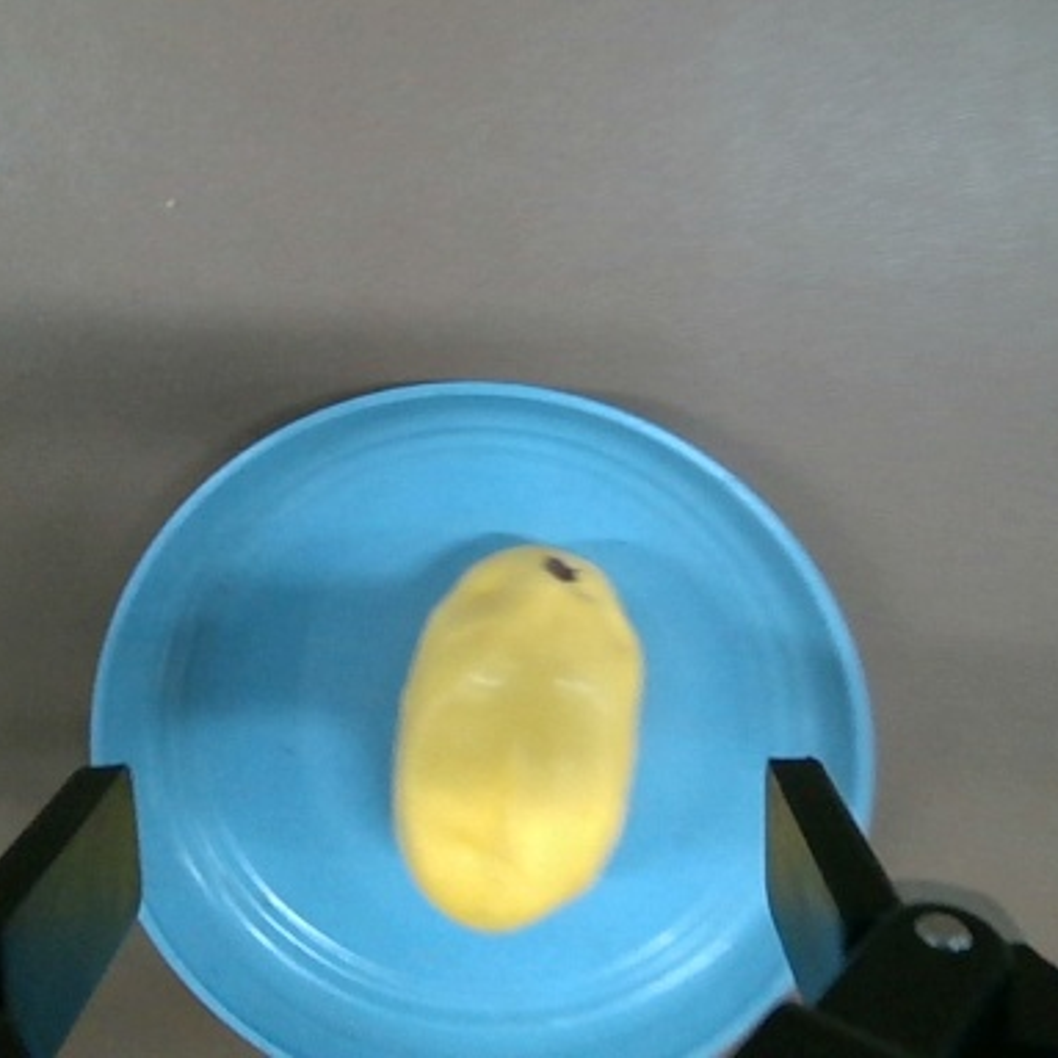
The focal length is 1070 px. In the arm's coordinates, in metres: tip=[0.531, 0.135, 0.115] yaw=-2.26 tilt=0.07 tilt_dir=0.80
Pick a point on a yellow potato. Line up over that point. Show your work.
Yellow potato: pixel (520, 705)
Spot straight below the gripper: (491, 641)
Gap right in the picture ≈ 0.007 m
Gap up in the picture ≈ -0.011 m
Picture right, in the arm's axes = (cos(yaw), sin(yaw)) = (cos(-2.26), sin(-2.26)) = (-0.636, -0.772)
Picture up, in the arm's axes = (-sin(yaw), cos(yaw)) = (0.772, -0.636)
Move = gap right × picture right + gap up × picture up = 0.007 × (-0.636, -0.772) + (-0.011) × (0.772, -0.636) = (-0.013, 0.002) m
Goal = tip + move = (0.531, 0.135) + (-0.013, 0.002) = (0.518, 0.137) m
Length of the move = √((-0.013)² + 0.002²) = 0.013 m
Lined up already (within 0.02 m)? 0.013 < 0.02, so yes
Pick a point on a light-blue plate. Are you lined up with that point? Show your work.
Light-blue plate: pixel (274, 609)
Spot straight below the gripper: (491, 641)
Gap right in the picture ≈ -0.062 m
Gap up in the picture ≈ -0.008 m, ignoring height (the point only appears above the landing spot because of the viewpoint)
Picture right, in the arm's axes = (cos(yaw), sin(yaw)) = (cos(-2.26), sin(-2.26)) = (-0.636, -0.772)
Picture up, in the arm's axes = (-sin(yaw), cos(yaw)) = (0.772, -0.636)
Move = gap right × picture right + gap up × picture up = -0.062 × (-0.636, -0.772) + (-0.008) × (0.772, -0.636) = (0.033, 0.053) m
Goal = tip + move = (0.531, 0.135) + (0.033, 0.053) = (0.564, 0.188) m
Length of the move = √(0.033² + 0.053²) = 0.062 m
Lined up (within 0.02 m)? 0.062 ≥ 0.02, so no
